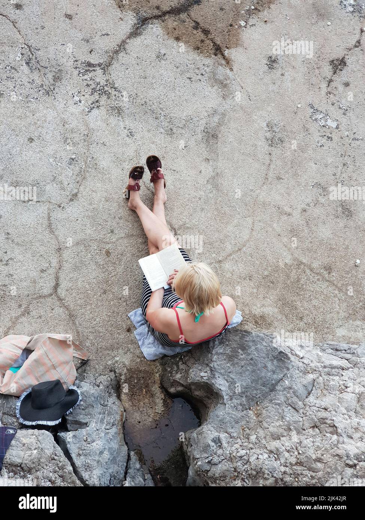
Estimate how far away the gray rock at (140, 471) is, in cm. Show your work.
Edges: (132, 451), (132, 486)
True size: about 24.4 cm
Size in pixels = 486 - 451 = 35 px
Focal length: about 400 px
Depth = focal length * true size / size in pixels = 400 * 24.4 / 35 = 278.9 cm
